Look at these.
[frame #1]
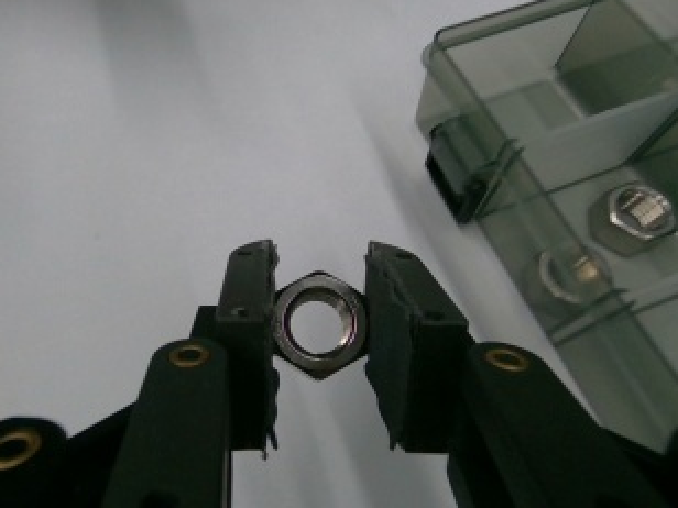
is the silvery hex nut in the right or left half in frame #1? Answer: Right.
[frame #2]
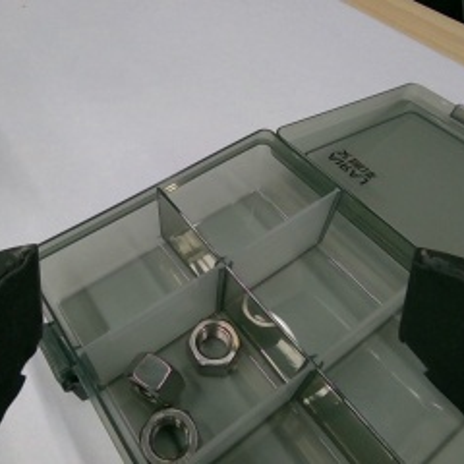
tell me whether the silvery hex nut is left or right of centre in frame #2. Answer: Left.
